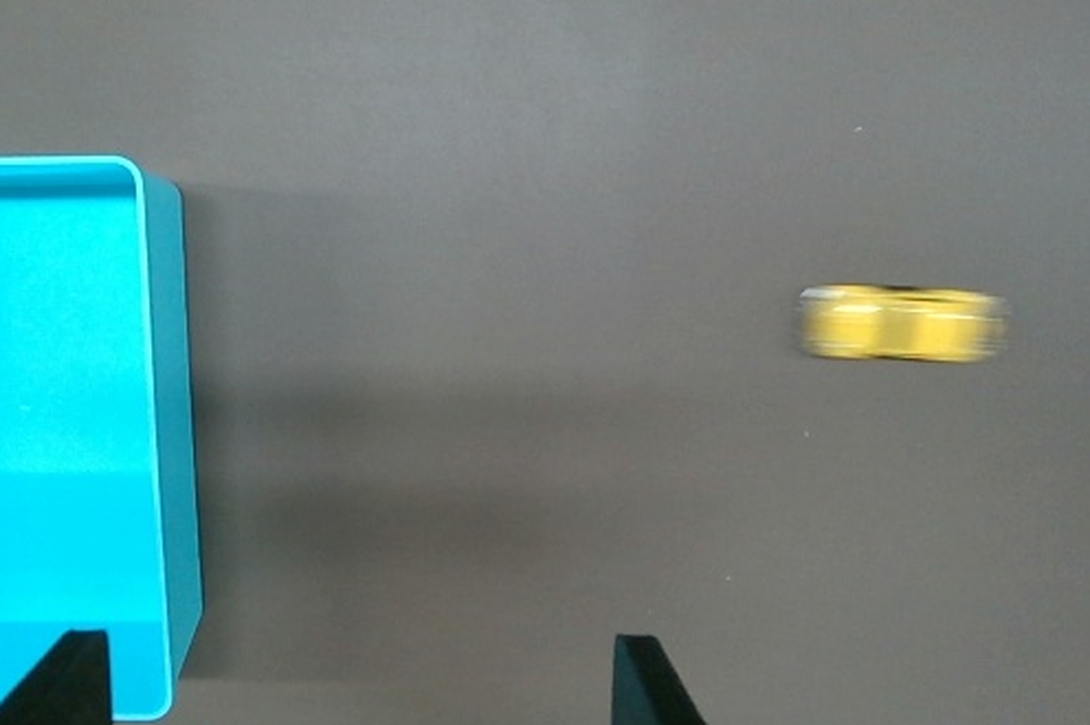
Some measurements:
Measured end to end, the yellow beetle car located at (x=844, y=319) is approximately 13 centimetres.
Edge to edge, the yellow beetle car located at (x=844, y=319) spans 4 centimetres.
